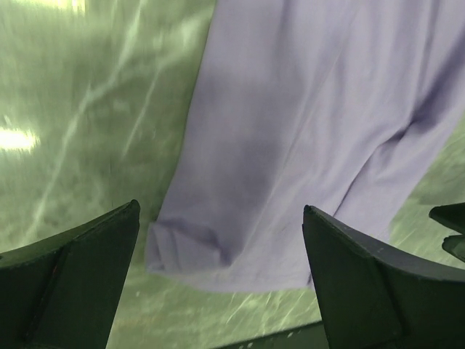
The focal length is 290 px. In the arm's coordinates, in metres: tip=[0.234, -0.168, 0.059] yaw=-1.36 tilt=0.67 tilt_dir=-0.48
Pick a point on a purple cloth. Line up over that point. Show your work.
Purple cloth: pixel (327, 105)
Going straight down, the gripper lands at: (188, 176)
Error right in the image ≈ 0.110 m
Error up in the image ≈ 0.042 m
Image right, in the arm's axes = (cos(yaw), sin(yaw)) = (cos(-1.36), sin(-1.36)) = (0.209, -0.978)
Image up, in the arm's axes = (-sin(yaw), cos(yaw)) = (0.978, 0.209)
Move = error right * image right + error up * image up = 0.110 * (0.209, -0.978) + 0.042 * (0.978, 0.209) = (0.064, -0.099) m
New position = tip + move = (0.234, -0.168) + (0.064, -0.099) = (0.298, -0.267) m
Length of the move = sqrt(0.064^2 + (-0.099)^2) = 0.118 m
Already lined up (within 0.02 m)? 0.118 >= 0.02, so no
